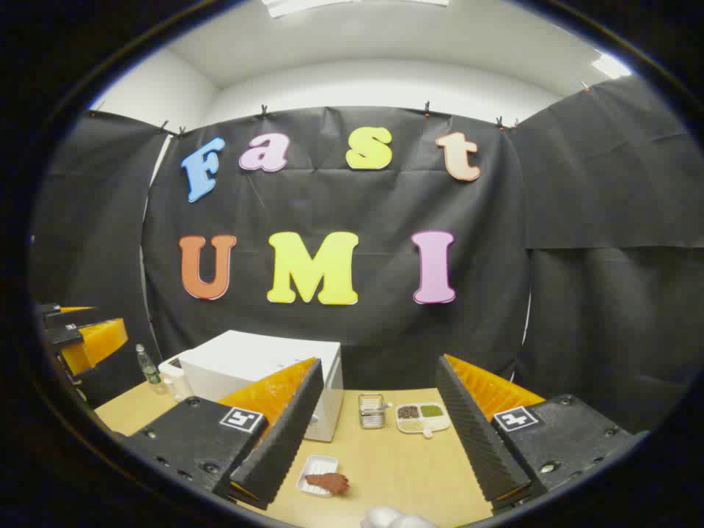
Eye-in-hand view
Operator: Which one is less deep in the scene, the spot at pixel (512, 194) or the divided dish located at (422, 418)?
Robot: the divided dish located at (422, 418)
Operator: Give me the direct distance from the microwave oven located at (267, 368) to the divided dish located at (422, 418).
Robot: roughly 48.2 centimeters
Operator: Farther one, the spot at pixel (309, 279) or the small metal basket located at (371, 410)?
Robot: the spot at pixel (309, 279)
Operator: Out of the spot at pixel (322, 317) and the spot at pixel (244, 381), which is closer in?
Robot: the spot at pixel (244, 381)
